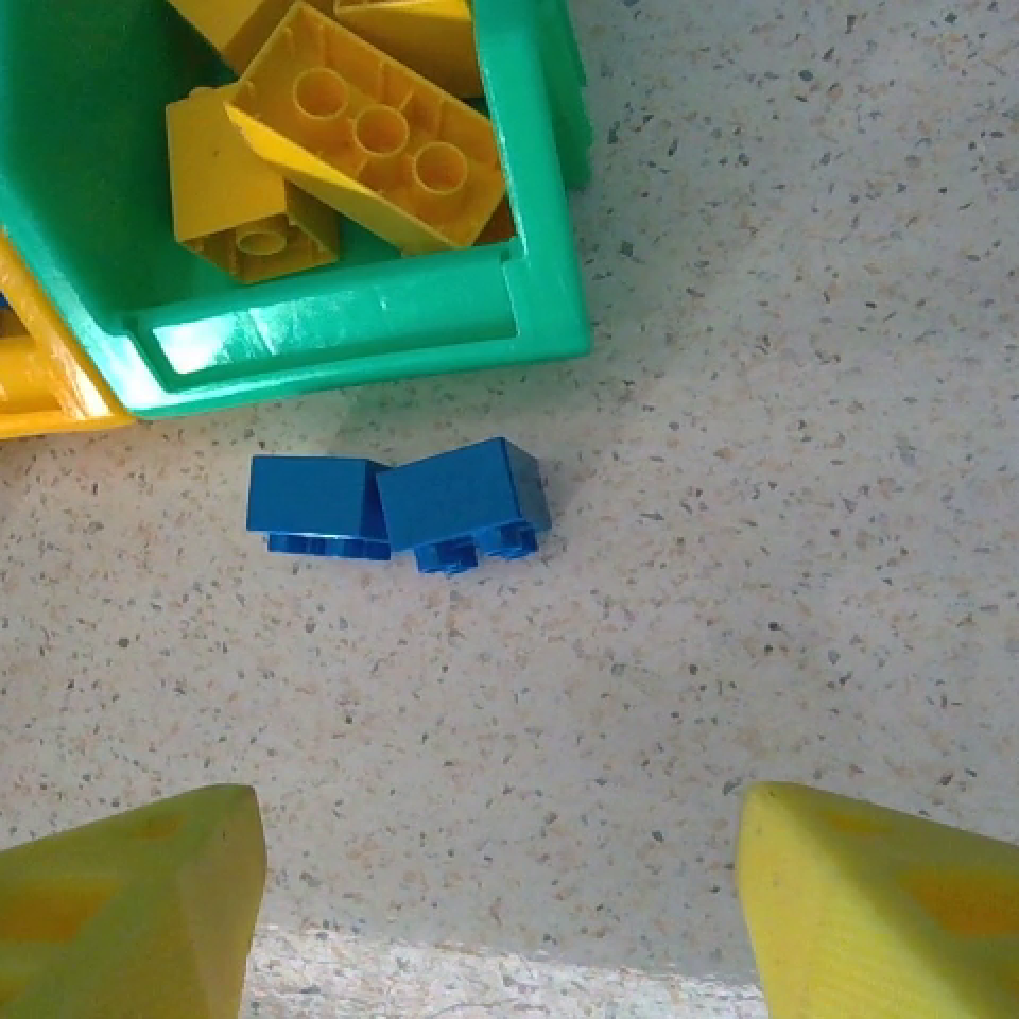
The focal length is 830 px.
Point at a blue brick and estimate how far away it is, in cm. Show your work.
Position in the image: (317, 504)
Endpoints: (248, 500), (379, 510)
Span in pixels = sqrt((379 - 248)**2 + (510 - 500)**2) = 131 px
Real span ~ 3.3 cm
Depth = focal length * real span / span in pixels = 830 * 3.3 / 131 = 20.9 cm
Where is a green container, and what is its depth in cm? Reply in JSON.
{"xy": [75, 79], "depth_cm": 19.0}
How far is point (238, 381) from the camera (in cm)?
20.0
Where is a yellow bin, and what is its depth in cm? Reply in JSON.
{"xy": [20, 383], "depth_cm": 21.3}
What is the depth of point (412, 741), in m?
0.217
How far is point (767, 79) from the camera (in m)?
0.205
